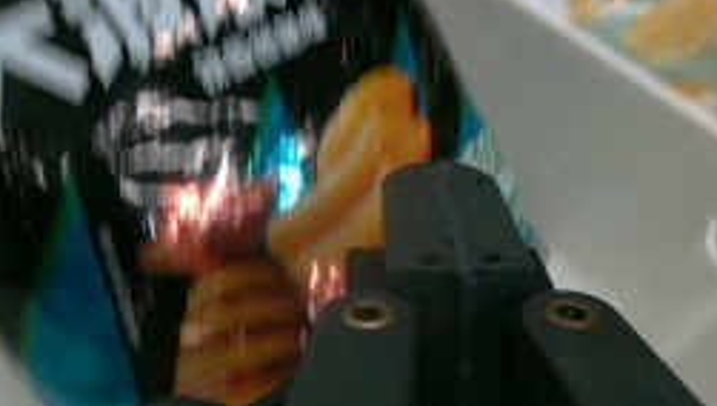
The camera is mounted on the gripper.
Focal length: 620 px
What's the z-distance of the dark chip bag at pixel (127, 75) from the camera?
Roughly 5.0 inches.
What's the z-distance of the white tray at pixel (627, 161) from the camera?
Roughly 7.5 inches.
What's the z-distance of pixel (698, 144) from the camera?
Roughly 6.7 inches.
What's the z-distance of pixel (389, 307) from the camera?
Roughly 2.9 inches.
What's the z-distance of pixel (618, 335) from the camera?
Roughly 2.7 inches.
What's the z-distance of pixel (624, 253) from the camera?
Roughly 8.1 inches.
